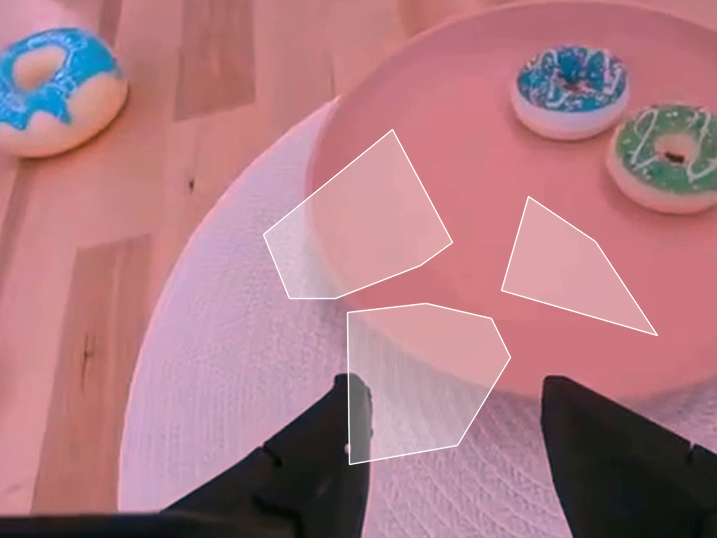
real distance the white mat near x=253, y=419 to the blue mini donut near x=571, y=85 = 18.8 centimeters
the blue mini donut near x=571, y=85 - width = 4.8 centimeters
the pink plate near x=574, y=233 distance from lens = 21.5 centimeters
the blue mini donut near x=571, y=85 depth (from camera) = 23.2 centimeters
